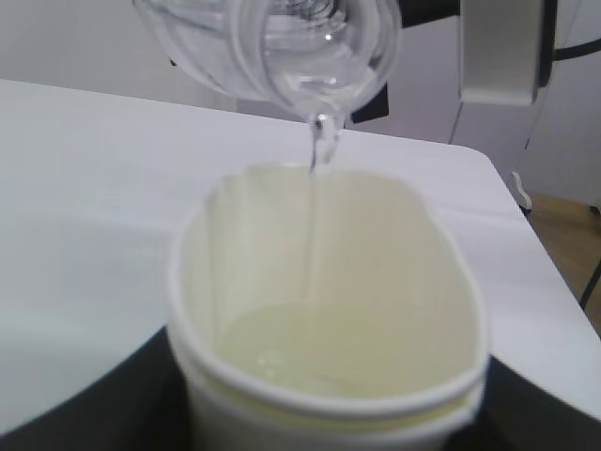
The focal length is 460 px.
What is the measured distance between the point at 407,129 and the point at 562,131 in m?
0.494

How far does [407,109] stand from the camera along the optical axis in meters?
1.440

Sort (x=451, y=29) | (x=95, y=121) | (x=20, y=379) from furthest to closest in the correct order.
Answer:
(x=451, y=29), (x=95, y=121), (x=20, y=379)

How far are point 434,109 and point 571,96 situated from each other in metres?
0.417

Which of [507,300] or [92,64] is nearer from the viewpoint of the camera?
[507,300]

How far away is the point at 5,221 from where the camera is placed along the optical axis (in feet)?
0.990

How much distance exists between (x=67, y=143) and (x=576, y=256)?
1.399 metres

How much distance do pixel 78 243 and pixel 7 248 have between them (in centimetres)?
3.9

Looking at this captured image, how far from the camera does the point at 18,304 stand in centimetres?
24.0

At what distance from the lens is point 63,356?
21.5cm

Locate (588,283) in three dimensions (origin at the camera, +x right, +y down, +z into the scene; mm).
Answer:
(767, 195, 1244)

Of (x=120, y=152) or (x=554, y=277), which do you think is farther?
(x=120, y=152)

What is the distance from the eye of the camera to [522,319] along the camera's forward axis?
0.880 ft

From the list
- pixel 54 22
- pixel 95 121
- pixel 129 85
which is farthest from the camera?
pixel 129 85

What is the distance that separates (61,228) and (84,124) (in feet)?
0.619

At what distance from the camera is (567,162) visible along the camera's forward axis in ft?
5.050

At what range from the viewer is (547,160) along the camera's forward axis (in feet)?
5.044

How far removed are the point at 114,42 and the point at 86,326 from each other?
63.5 centimetres

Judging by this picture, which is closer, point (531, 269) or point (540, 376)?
point (540, 376)

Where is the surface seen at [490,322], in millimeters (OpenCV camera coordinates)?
(103, 61, 253)

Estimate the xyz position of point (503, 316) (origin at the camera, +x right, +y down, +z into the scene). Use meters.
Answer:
(0.118, 0.061, 0.269)

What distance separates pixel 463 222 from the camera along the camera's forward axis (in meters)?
0.361

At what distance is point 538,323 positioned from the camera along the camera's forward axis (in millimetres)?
267
